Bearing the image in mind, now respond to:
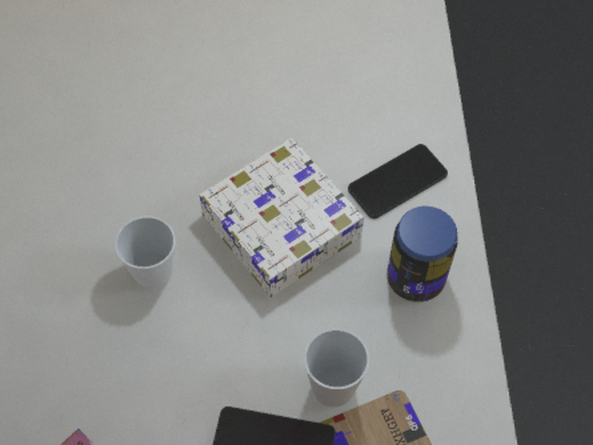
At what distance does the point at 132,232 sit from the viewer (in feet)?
4.44

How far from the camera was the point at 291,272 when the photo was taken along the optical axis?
4.430 feet

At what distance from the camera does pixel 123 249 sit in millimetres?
1344

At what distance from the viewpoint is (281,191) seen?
1393mm

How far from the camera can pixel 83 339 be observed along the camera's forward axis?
52.66 inches

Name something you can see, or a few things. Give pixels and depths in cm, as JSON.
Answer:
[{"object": "jar", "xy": [421, 253], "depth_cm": 125.5}, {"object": "cup", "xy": [336, 365], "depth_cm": 130.8}]

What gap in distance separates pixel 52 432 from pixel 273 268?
14.50 inches

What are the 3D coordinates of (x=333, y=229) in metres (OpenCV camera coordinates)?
(0.053, 0.010, 1.360)

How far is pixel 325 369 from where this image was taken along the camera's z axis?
131.2cm

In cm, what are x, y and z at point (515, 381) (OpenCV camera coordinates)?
(46.4, 33.8, 203.0)

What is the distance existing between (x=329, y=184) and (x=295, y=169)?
5.6 cm

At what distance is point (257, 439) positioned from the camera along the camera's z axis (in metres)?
1.26

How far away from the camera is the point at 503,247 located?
7.199ft
